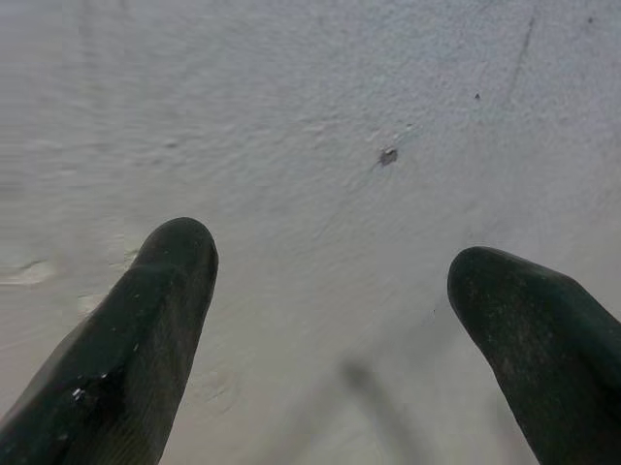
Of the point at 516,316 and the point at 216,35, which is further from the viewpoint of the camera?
the point at 216,35

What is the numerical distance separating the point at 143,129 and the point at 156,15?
30 mm

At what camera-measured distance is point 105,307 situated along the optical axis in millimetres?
64

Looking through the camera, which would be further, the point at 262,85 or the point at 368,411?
the point at 368,411

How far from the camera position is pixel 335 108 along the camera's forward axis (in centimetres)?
12.6

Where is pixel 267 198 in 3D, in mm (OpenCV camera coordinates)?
(-16, -11, 137)

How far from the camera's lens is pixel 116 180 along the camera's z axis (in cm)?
11.8

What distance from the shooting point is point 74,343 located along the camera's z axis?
59 mm

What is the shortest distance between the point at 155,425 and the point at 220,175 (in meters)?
0.079

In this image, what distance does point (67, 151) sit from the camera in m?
0.109

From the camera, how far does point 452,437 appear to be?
0.276m

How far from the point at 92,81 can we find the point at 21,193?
0.131 feet

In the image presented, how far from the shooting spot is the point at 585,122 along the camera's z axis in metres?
0.161

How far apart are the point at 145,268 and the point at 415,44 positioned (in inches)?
4.07

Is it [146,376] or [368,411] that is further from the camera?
[368,411]

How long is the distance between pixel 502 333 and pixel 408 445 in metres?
0.225

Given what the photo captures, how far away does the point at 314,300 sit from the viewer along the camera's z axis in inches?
6.82

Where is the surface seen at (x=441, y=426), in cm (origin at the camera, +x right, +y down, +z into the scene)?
(8.8, 13.4, 26.5)

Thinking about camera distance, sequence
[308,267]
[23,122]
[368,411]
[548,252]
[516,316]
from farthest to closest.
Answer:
1. [368,411]
2. [548,252]
3. [308,267]
4. [23,122]
5. [516,316]

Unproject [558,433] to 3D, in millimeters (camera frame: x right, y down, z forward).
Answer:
(42, 35, 67)

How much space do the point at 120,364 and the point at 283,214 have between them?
0.092 m

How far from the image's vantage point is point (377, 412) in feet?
0.778

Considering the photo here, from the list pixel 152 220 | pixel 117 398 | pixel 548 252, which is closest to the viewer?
pixel 117 398
